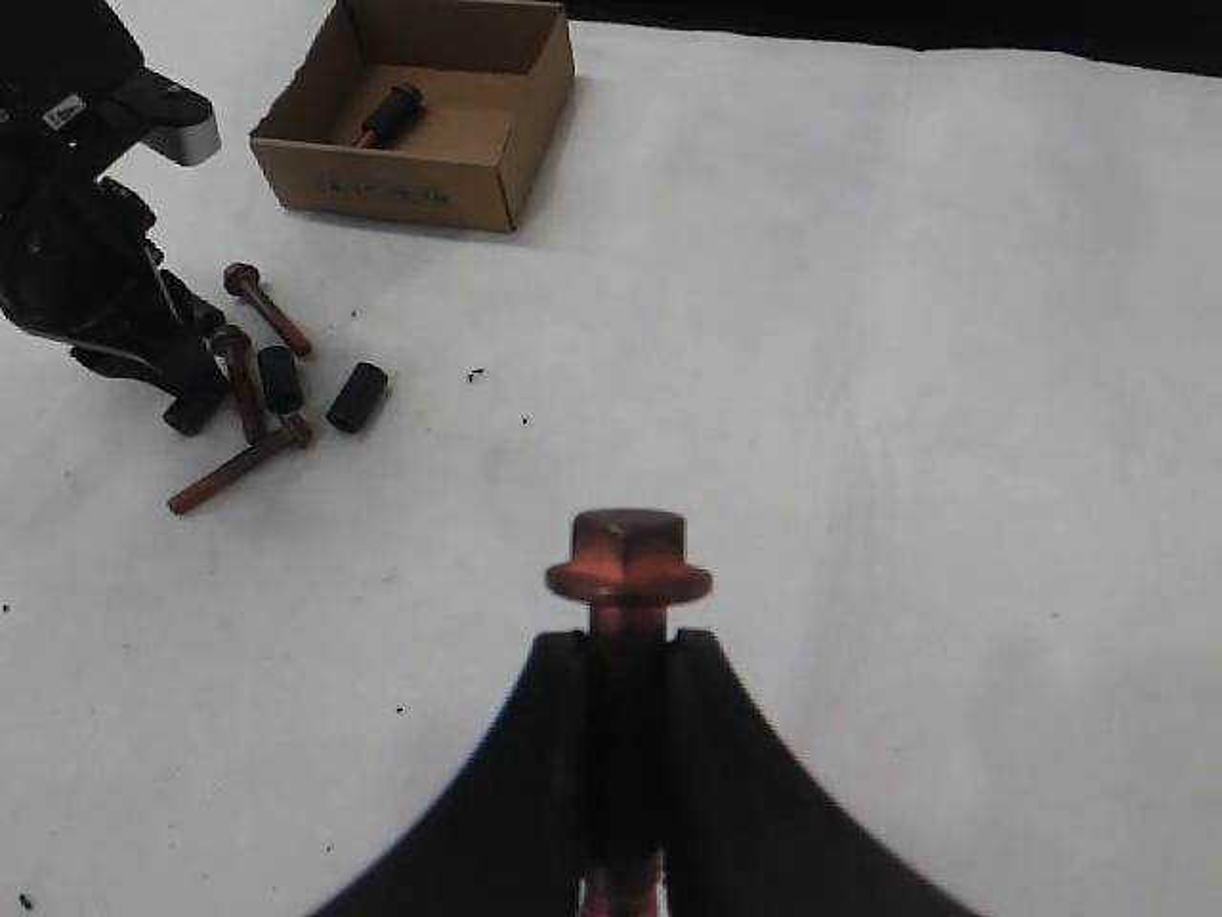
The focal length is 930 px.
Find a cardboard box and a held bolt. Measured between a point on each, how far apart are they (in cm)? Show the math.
Cardboard box: pixel (382, 186), depth ≈ 52.9 cm
Held bolt: pixel (627, 558), depth ≈ 10.3 cm
Difference in the image plane ≈ 19.9 cm
Depth difference = 52.9 - 10.3 = 42.6 cm
Straight-line distance = sqrt(difference in the image plane^2 + depth difference^2) = sqrt(19.9^2 + 42.6^2) = 47.0 cm
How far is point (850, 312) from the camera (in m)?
0.488
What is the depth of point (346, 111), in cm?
60.7
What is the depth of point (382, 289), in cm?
52.3
